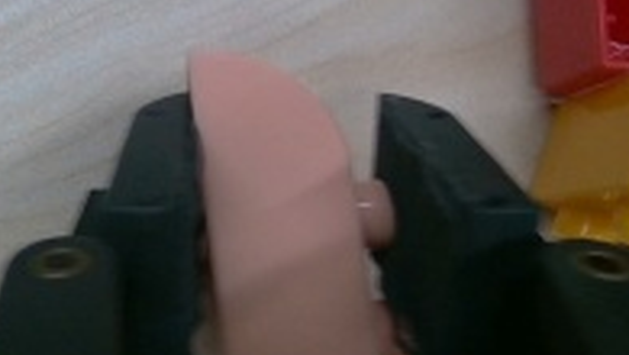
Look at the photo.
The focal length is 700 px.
distance from camera to the spot at [356, 11]? A rough figure will do. Reply in plain English.
The camera depth at the spot at [356, 11] is 127 mm.
What's the length of the vector from the spot at [24, 130] to the spot at [491, 1]? A rough figure will do. Reply in plain English.
A string stretched from the spot at [24, 130] to the spot at [491, 1] would measure 87 mm.
So how far away from us is the spot at [482, 14] in this picture? A rough figure will do. Reply in plain English.
The spot at [482, 14] has a depth from the camera of 130 mm.
Let me check the distance from the spot at [472, 4] to the spot at [124, 27]. A rough figure will do. Reply in plain English.
A straight line from the spot at [472, 4] to the spot at [124, 27] would be 63 mm long.
